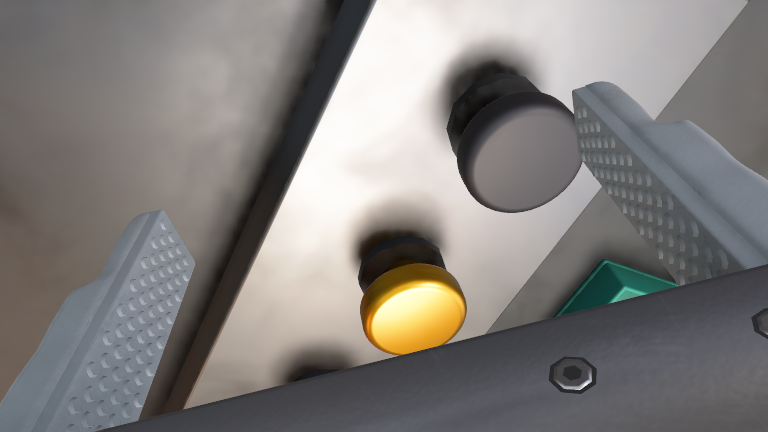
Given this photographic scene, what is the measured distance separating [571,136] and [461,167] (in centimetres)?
3.8

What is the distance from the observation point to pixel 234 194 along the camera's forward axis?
0.264 meters

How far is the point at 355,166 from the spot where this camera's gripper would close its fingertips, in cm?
6.9

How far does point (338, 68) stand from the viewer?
198 mm

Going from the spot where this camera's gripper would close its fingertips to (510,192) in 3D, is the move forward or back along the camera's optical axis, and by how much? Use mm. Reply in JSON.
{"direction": "forward", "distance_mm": 46}

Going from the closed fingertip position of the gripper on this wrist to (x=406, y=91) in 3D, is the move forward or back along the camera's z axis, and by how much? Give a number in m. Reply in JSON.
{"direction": "forward", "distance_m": 0.053}

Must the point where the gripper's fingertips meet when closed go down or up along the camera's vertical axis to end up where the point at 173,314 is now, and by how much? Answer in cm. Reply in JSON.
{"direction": "down", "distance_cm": 3.4}

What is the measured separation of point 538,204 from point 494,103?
1.64 inches

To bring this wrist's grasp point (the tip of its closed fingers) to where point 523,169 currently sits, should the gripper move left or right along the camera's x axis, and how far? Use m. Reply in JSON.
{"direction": "right", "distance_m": 0.052}

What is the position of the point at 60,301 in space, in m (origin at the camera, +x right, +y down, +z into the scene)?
(-0.162, 0.043, 0.283)

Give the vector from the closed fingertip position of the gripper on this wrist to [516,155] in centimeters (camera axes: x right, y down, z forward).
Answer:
(4.8, -1.1, 3.7)

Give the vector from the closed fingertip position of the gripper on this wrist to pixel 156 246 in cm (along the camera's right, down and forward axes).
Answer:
(-5.4, 1.7, -1.0)

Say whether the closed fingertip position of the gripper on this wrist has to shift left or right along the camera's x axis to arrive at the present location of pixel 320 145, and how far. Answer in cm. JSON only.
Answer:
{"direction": "left", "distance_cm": 2.0}

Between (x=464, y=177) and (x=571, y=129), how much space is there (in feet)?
0.126

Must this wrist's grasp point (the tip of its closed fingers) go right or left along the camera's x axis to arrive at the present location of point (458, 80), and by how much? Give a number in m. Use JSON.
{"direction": "right", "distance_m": 0.031}

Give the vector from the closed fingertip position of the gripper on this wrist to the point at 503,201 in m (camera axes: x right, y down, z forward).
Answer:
(0.046, 0.004, 0.048)

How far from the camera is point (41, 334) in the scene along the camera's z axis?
0.961 feet

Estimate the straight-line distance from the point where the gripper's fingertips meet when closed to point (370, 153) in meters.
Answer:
0.067

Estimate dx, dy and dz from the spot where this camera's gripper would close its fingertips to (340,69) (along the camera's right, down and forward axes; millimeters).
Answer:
(-11, -42, 44)

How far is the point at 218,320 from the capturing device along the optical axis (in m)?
0.264
